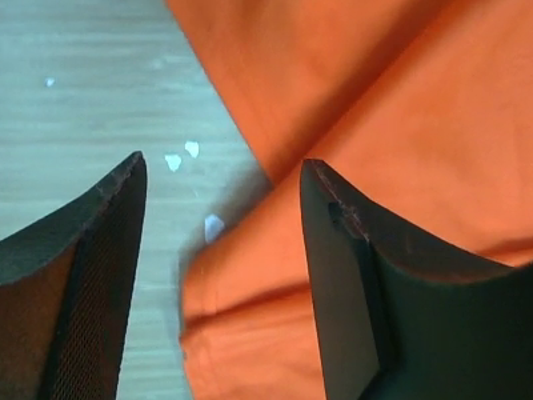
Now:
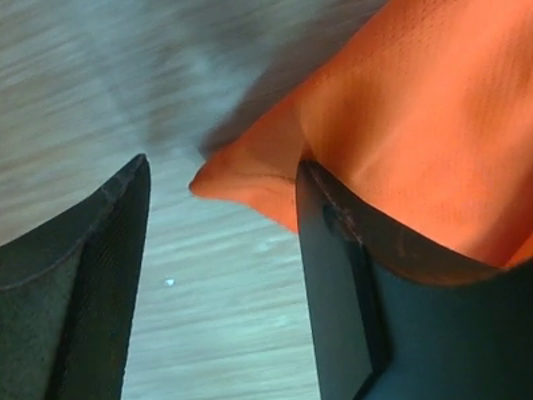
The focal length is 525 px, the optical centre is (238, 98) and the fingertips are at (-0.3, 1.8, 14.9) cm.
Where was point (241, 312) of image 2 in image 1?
[104, 141]
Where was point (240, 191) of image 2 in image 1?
out of view
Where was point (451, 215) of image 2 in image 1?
[317, 66]
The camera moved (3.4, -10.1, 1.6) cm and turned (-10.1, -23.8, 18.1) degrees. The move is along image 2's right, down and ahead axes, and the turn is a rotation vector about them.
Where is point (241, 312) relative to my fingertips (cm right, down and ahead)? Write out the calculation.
Match in image 1: (104, 141)
Lens distortion: small
Corrected for the turn = (104, 141) rotated by (10.1, 23.8, -18.1) degrees = (328, 53)
Shift in y = 53 − 312 = -259 px
Pixels from centre = 53 − 98 = -45 px
Depth = (focal length × move down − pixels from centre × move ahead) / shift = (525 × (-10.1) − (-45) × 1.6) / (-259) = (-5302.5 − (-72)) / (-259) = -5230.5 / (-259) = 20.2 cm
Right of the camera = (x − centre x) × depth / focal length = (241 − 238) × 20.2 / 525 = 0.1 cm
Down from the camera = (y − centre y) × depth / focal length = (312 − 98) × 20.2 / 525 = 8.2 cm
From the fingertips = (right, down, depth) − fingertips = (0.1, 8.2, 20.2) − (-0.3, 1.8, 14.9) = (0.4, 6.4, 5.3) cm
Between the fingers? no
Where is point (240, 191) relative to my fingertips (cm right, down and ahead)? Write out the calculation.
Match in image 1: out of view, so can't triangulate
Estimated depth ≈ 15.2 cm
Right of the camera = (x − centre x) × depth / focal length = (240 − 238) × 15.2 / 525 = 0.1 cm
Down from the camera = (y − centre y) × depth / focal length = (191 − 98) × 15.2 / 525 = 2.7 cm
From the fingertips = (right, down, depth) − fingertips = (0.1, 2.7, 15.2) − (-0.3, 1.8, 14.9) = (0.4, 0.9, 0.3) cm
Between the fingers? yes
